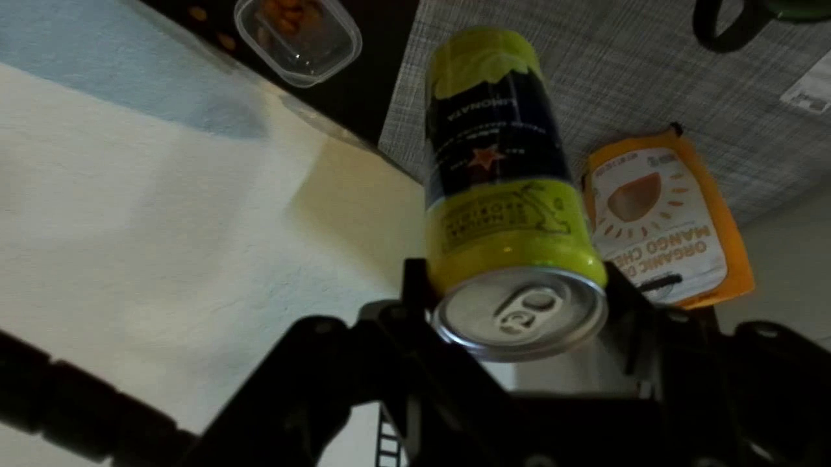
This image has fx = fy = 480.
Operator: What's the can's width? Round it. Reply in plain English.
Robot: The physical width of the can comes out to 5 cm.
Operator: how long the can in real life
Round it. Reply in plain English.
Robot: The longest visible dimension of the can is 13 cm.
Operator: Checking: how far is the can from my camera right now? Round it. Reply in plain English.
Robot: From where the picture was taken, the can is about 13 cm away.
